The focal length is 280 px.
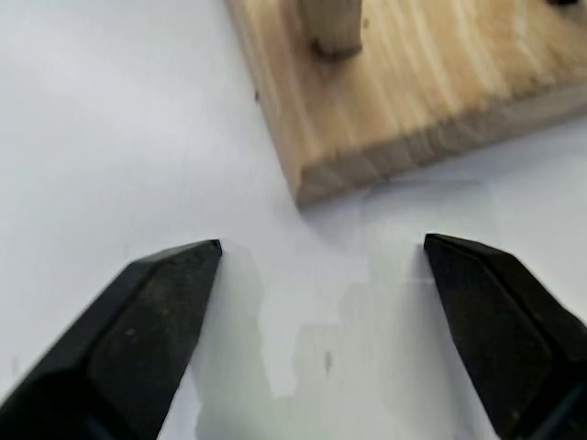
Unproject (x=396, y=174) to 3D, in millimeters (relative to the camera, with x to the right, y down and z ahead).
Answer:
(35, -23, 104)

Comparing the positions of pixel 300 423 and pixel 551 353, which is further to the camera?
pixel 300 423

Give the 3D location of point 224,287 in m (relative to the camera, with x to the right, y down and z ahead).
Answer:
(-0.028, 0.019, 0.099)

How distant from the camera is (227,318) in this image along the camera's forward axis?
0.316 ft

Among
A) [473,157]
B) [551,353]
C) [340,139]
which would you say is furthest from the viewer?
[473,157]

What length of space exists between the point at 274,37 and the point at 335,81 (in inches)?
0.95

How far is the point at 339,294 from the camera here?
3.85 inches

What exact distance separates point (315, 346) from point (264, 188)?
0.197ft

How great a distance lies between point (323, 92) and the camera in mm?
81

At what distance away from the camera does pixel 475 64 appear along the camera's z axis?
0.08 metres

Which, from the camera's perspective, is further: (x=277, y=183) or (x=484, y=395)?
(x=277, y=183)

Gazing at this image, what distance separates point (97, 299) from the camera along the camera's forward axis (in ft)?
0.19

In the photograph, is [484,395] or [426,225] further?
[426,225]

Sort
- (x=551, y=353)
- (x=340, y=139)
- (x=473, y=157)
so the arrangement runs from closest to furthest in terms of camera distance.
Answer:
(x=551, y=353) < (x=340, y=139) < (x=473, y=157)

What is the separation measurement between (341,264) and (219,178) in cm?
5.7

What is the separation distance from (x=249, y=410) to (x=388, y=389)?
0.148 ft

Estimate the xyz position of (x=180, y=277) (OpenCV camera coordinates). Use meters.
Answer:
(-0.034, 0.012, 0.076)

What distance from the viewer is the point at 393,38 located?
84mm

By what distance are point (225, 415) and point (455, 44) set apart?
0.13m

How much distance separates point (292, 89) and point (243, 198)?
0.04 meters

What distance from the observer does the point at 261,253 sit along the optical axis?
101mm

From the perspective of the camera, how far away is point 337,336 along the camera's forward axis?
0.10 metres

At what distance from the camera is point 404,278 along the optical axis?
0.10 meters
